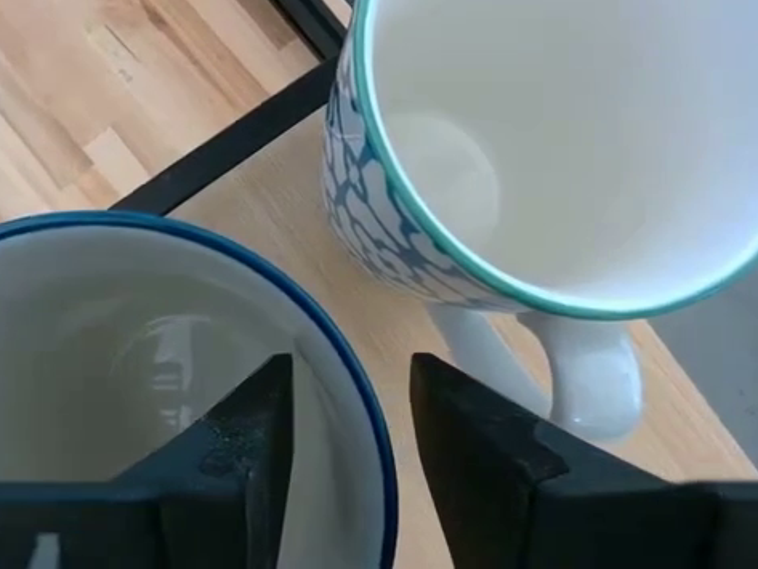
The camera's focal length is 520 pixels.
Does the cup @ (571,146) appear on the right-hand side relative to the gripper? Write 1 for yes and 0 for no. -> 1
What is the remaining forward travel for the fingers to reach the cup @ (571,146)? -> The cup @ (571,146): 4.8 cm.
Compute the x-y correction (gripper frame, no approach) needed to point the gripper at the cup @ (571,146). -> It's 6.1 cm to the right and 4.1 cm up in the gripper's frame.
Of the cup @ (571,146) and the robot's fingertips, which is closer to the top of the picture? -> The cup @ (571,146) is closer to the top edge than the robot's fingertips.
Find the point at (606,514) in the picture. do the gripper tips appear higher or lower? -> In the picture, the gripper tips appear higher than the point at (606,514).
